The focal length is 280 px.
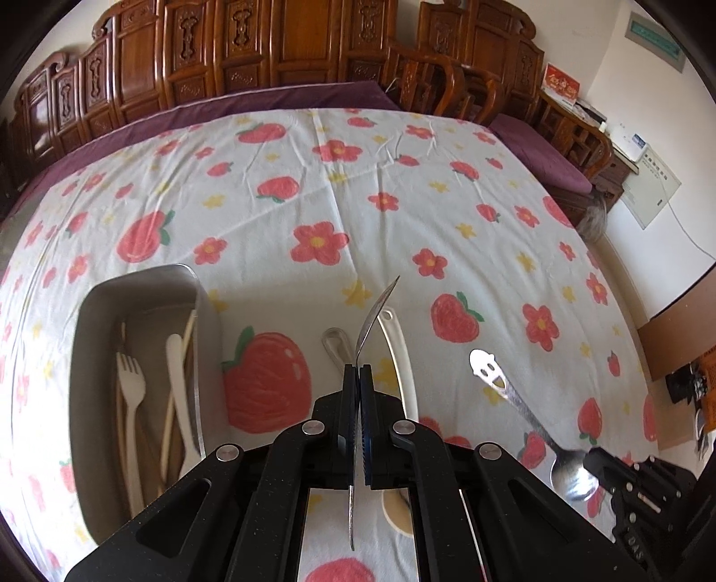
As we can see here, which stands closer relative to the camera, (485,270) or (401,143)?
(485,270)

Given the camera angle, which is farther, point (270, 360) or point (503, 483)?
point (270, 360)

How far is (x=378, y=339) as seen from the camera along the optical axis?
217mm

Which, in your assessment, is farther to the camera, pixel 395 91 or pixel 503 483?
pixel 395 91

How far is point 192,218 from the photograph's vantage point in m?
0.257

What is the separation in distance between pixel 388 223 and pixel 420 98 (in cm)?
64.6

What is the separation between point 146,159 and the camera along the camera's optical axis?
0.317 metres

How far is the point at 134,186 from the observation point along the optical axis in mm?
281

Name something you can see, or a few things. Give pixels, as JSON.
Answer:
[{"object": "wall calendar", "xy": [654, 188]}, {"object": "metal tray", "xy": [90, 358]}]

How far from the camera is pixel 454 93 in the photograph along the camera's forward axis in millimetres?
479

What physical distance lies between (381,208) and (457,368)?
0.186 m

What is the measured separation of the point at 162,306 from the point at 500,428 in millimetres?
305

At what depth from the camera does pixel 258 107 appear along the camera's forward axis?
2.146 ft

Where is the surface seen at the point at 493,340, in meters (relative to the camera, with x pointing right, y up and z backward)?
(0.124, -0.032, -0.228)

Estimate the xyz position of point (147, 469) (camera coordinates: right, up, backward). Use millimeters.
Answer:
(-161, -126, -135)

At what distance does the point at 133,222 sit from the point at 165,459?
0.278 metres

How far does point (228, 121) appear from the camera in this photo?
1.253ft

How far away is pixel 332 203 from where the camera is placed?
286 millimetres
